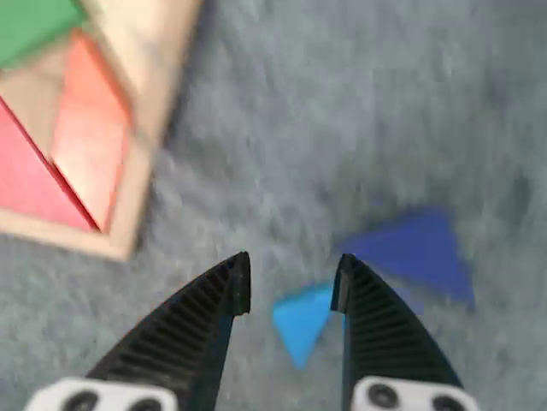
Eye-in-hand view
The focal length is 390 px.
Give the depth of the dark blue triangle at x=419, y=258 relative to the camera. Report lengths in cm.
16.4 cm.
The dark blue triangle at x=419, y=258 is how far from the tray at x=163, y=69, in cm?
Estimated: 12.6 cm.
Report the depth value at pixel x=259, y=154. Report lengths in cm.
Pixel x=259, y=154 sits about 15.9 cm away.
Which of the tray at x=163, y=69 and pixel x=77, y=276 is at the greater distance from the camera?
Looks like pixel x=77, y=276.
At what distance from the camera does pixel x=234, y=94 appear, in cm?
Looks like 15.1 cm.
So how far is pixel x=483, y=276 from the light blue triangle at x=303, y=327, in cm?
My estimate is 8.6 cm.
